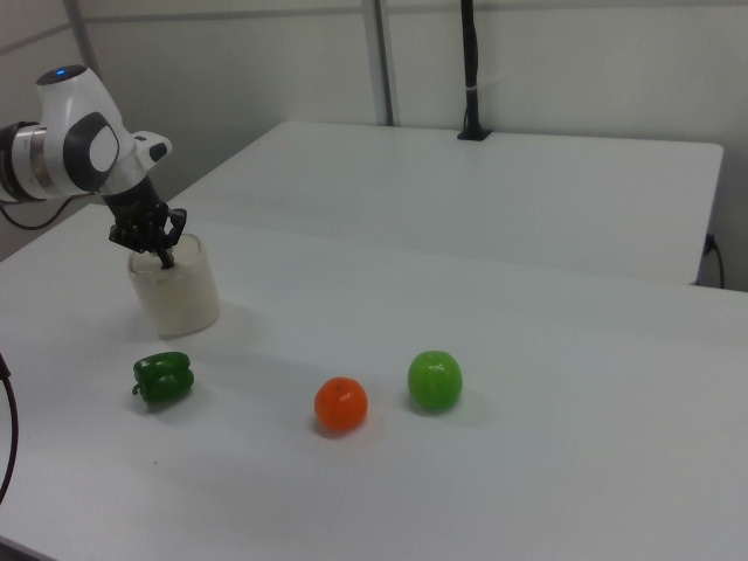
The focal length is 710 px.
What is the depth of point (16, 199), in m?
0.941
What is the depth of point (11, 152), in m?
0.906
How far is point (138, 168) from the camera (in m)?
1.045
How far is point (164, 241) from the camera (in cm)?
115.4
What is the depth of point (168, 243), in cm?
116.6
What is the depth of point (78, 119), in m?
0.923
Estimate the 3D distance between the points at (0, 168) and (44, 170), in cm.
6.2
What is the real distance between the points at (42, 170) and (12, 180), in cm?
4.8
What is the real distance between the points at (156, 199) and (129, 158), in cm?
9.1
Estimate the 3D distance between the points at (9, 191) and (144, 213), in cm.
20.3
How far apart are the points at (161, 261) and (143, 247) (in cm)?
4.1
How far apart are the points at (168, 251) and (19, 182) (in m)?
0.298
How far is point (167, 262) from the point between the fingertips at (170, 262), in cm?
1.2
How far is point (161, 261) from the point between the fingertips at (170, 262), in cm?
2.0
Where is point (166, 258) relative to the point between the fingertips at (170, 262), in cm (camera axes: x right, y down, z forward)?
0.0, -0.5, -2.1
